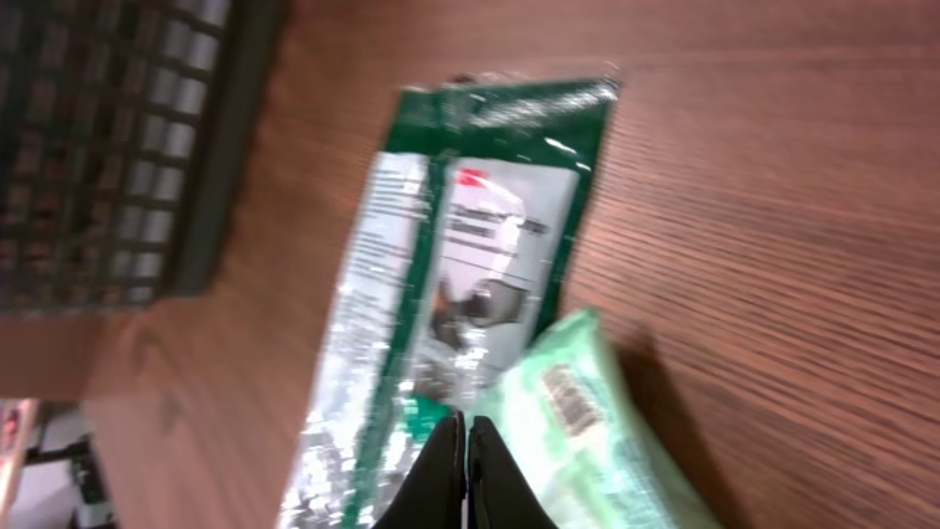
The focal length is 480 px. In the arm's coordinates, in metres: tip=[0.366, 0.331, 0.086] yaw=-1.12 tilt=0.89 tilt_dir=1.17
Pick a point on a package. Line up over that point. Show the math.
Package: pixel (598, 469)
Going straight down, the gripper lands at: (607, 411)
Offset right in the image ≈ -0.003 m
Offset up in the image ≈ -0.017 m
Image right, in the arm's axes = (cos(yaw), sin(yaw)) = (cos(-1.12), sin(-1.12)) = (0.436, -0.900)
Image up, in the arm's axes = (-sin(yaw), cos(yaw)) = (0.900, 0.436)
Move = offset right × image right + offset up × image up = -0.003 × (0.436, -0.900) + (-0.017) × (0.900, 0.436) = (-0.017, -0.005) m
Goal = tip + move = (0.366, 0.331) + (-0.017, -0.005) = (0.349, 0.326) m
Length of the move = √((-0.017)² + (-0.005)²) = 0.018 m
Already lined up (within 0.02 m)? 0.018 < 0.02, so yes
